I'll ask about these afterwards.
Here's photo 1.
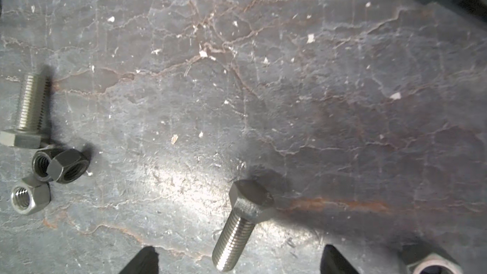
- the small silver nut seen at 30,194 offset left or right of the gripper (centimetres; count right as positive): -15
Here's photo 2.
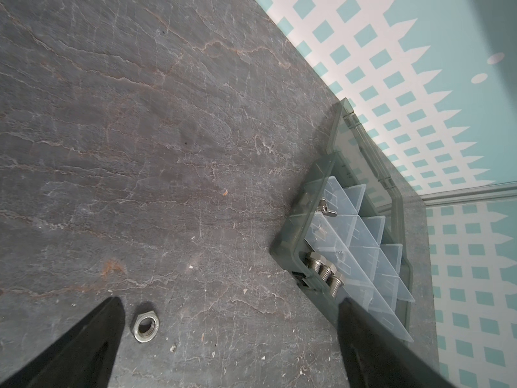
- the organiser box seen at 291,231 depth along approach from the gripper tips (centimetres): 17
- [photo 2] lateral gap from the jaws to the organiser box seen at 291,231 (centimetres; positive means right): 9
